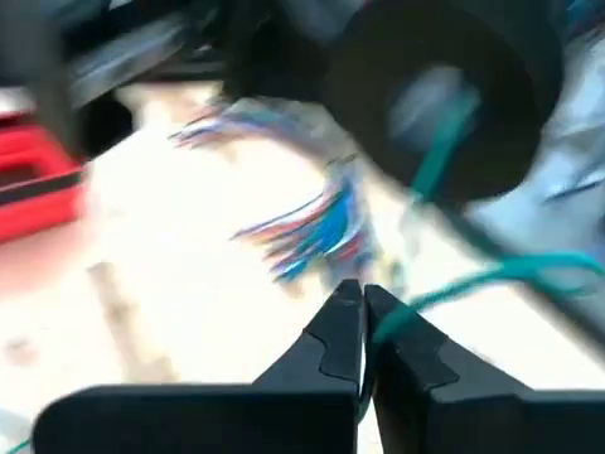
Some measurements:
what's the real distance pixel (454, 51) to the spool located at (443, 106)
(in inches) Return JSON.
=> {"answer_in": 0.6}
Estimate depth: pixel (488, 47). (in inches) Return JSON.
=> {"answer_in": 3.9}
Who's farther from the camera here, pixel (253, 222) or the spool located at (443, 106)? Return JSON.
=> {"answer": "pixel (253, 222)"}
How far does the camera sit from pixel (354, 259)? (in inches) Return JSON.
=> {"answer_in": 14.6}
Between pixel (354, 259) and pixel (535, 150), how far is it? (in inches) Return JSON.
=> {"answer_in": 10.5}
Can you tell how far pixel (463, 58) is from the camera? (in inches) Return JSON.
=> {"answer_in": 4.1}
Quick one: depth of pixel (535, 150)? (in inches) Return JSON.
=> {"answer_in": 4.3}
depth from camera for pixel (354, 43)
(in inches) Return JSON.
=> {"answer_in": 4.6}
